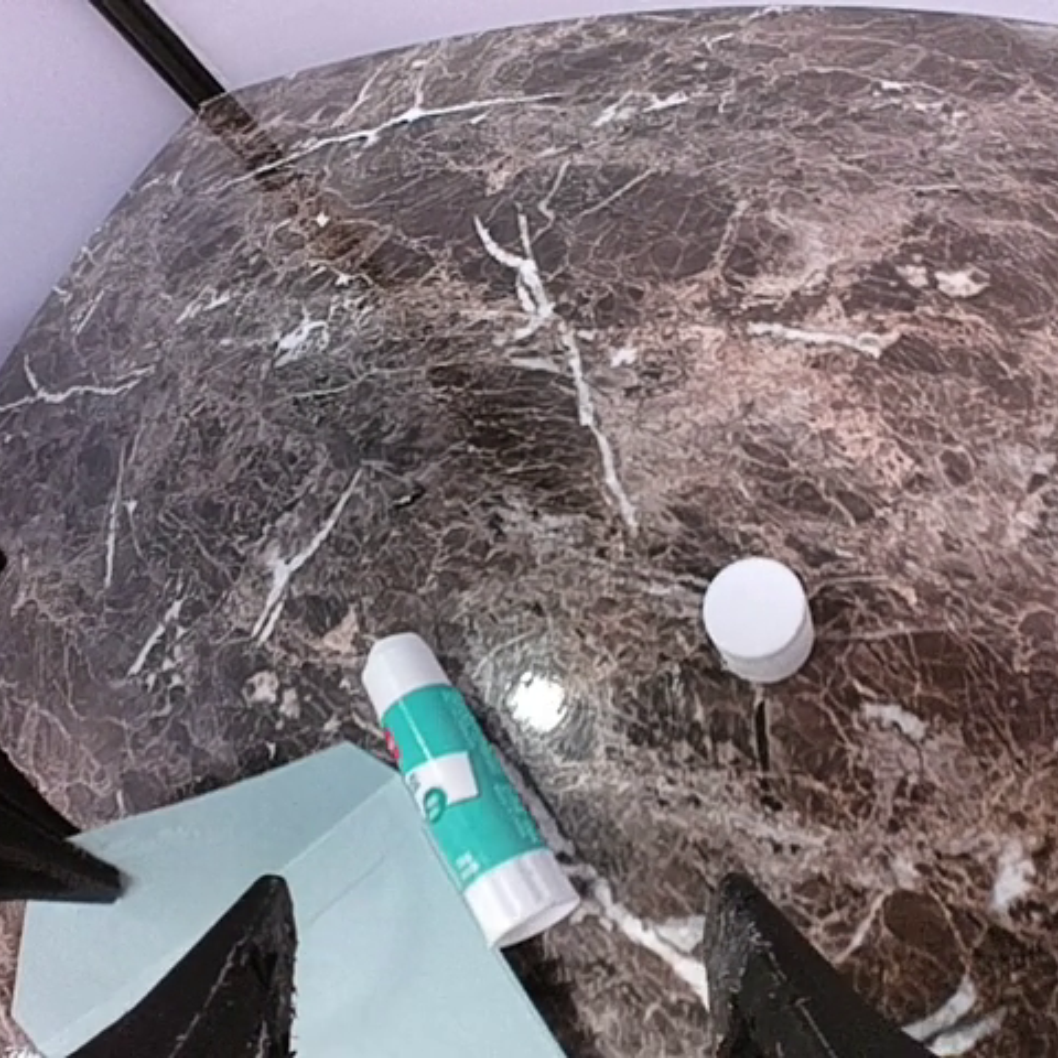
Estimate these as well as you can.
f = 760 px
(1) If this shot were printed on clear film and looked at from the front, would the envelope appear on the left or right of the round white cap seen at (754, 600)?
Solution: Left.
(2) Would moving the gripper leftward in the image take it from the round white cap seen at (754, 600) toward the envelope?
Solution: Yes.
